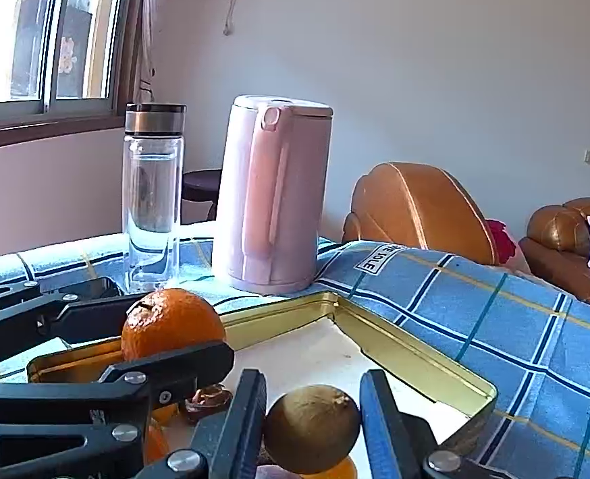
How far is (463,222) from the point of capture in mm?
1298

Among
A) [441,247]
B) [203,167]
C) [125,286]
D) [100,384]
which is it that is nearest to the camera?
[100,384]

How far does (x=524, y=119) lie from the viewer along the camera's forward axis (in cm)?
231.8

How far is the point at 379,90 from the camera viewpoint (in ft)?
7.790

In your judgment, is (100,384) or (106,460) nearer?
(106,460)

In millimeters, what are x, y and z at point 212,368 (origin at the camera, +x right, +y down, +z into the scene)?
(-32, 48, 150)

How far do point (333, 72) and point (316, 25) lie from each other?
0.316m

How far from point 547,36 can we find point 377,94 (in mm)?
1270

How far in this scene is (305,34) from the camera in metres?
2.306

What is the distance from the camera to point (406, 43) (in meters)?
2.270

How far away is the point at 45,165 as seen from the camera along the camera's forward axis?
1449 mm

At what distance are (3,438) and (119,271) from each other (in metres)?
0.424

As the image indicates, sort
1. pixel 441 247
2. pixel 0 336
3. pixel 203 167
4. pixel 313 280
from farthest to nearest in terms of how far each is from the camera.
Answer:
pixel 203 167 → pixel 441 247 → pixel 313 280 → pixel 0 336

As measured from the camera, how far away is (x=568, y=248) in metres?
2.094

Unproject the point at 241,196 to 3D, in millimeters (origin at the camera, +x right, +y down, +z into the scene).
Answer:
(-61, -49, 471)

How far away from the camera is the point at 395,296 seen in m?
0.470

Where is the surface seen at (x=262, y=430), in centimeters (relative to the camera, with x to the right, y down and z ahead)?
(-0.9, 5.3, 10.7)

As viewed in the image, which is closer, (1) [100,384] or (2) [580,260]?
(1) [100,384]

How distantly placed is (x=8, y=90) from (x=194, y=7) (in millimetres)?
1405

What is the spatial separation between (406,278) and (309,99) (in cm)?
214.4

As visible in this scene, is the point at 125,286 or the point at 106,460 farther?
the point at 125,286

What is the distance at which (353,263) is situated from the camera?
1.756ft

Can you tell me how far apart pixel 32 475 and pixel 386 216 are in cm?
156.7
